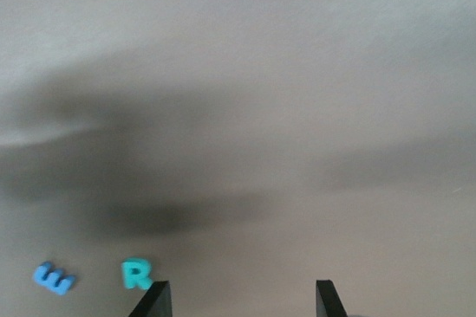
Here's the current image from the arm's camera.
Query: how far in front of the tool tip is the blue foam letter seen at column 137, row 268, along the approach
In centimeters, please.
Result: Approx. 18.2 cm.
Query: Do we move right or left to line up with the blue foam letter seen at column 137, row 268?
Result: Left.
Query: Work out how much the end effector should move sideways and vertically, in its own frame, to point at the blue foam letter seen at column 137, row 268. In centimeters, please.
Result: 12.2 cm to the left, 6.6 cm down.
